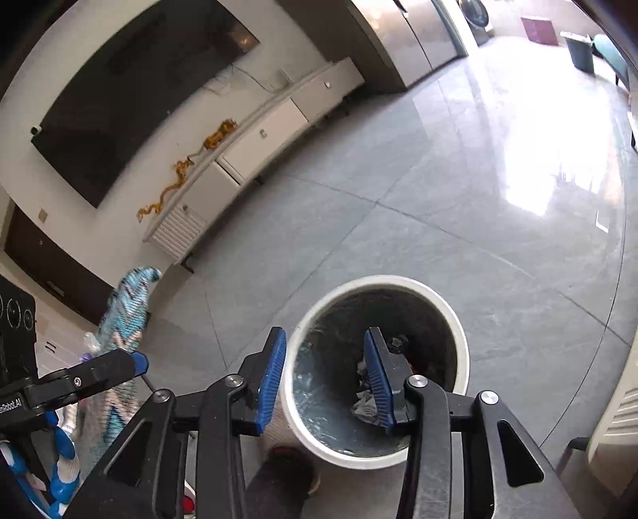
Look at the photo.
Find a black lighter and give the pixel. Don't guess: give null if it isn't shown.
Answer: null
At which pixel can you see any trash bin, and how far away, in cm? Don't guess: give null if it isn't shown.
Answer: (463, 359), 21.3 cm
